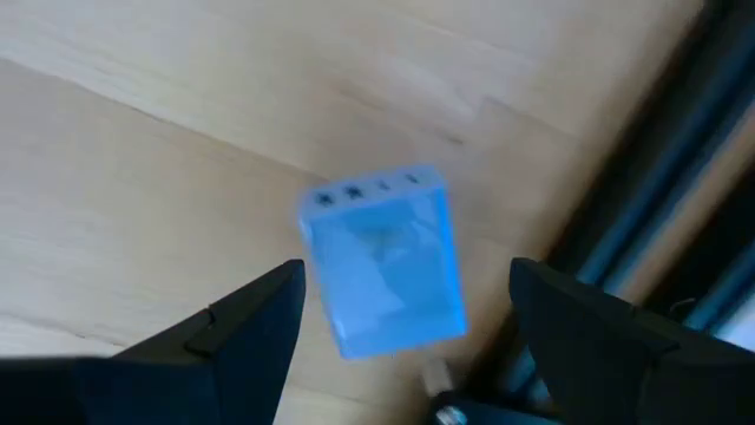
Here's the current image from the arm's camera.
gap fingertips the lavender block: 1.5 cm
